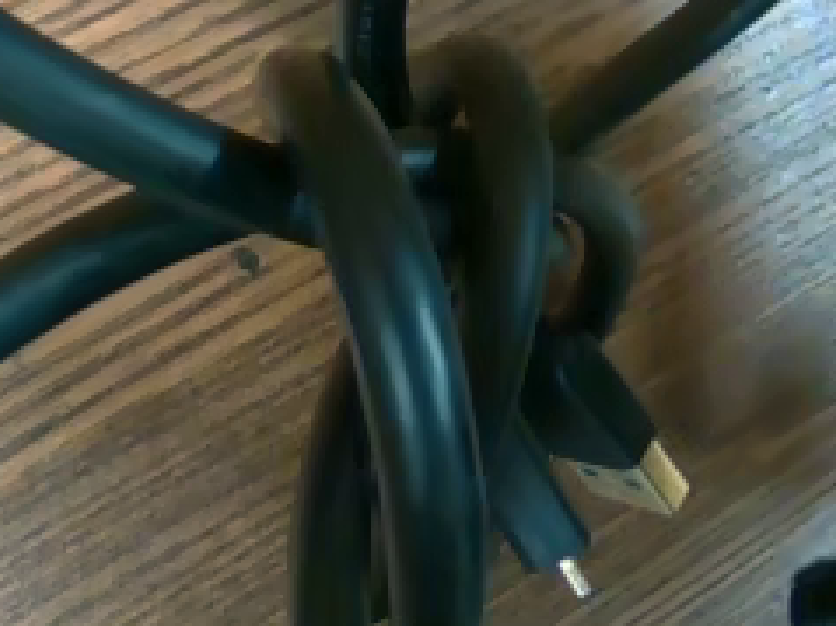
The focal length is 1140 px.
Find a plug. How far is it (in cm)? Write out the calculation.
Pixel: (578, 407)
Endpoints: (556, 456), (635, 398)
Span in pixels = sqrt((635 - 556)**2 + (456 - 398)**2) = 98 px
Real span ~ 1.0 cm
Depth = focal length * real span / span in pixels = 1140 * 1.0 / 98 = 11.6 cm
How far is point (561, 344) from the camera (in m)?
0.116
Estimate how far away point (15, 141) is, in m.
0.122
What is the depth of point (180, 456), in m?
0.133
